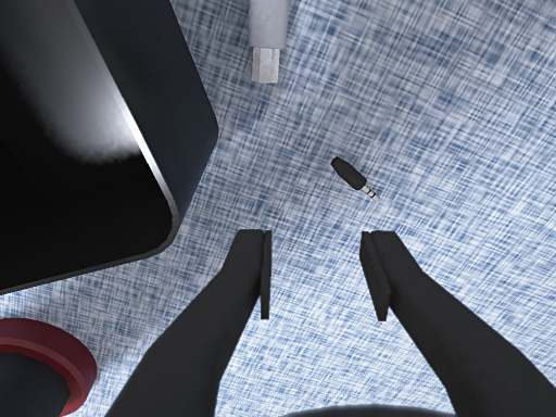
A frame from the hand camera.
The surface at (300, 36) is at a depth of 18 centimetres.
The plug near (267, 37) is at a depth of 16 centimetres.
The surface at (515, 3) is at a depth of 17 centimetres.
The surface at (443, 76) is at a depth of 18 centimetres.
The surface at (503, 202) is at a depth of 22 centimetres.
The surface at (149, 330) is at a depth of 27 centimetres.
